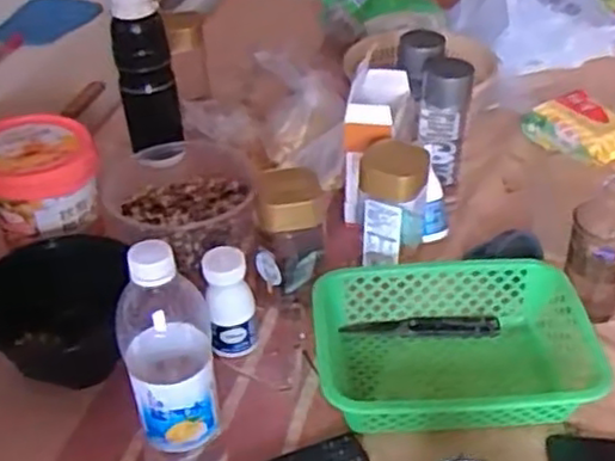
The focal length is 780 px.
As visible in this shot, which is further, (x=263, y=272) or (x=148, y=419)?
(x=263, y=272)

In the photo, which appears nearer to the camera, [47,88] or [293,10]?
[47,88]

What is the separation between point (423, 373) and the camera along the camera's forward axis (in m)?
0.745

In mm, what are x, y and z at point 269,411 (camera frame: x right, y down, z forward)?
(-34, 163, 696)

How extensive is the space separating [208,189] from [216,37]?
521 mm

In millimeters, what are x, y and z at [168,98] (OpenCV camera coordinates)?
(-171, -162, 971)

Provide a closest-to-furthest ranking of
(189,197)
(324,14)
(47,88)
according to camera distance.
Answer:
(189,197)
(47,88)
(324,14)

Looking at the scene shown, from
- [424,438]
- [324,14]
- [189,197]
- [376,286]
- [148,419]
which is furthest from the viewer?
[324,14]

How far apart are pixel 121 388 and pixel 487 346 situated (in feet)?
1.168

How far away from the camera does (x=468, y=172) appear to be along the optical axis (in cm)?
100.4

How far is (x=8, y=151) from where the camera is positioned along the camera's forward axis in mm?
839

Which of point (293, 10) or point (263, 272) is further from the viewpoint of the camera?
point (293, 10)

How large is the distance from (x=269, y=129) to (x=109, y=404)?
0.432 meters

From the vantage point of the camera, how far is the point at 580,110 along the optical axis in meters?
1.026

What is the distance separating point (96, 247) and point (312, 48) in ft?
2.144

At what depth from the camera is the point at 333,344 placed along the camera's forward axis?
770 millimetres

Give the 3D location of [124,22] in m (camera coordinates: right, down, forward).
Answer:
(-0.213, -0.242, 0.924)

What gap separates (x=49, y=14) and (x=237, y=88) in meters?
0.291

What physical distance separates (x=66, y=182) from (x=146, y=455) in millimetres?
299

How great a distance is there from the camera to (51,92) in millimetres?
1088

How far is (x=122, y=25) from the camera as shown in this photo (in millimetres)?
925

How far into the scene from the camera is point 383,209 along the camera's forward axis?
2.594 ft

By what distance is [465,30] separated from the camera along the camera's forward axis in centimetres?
122.9
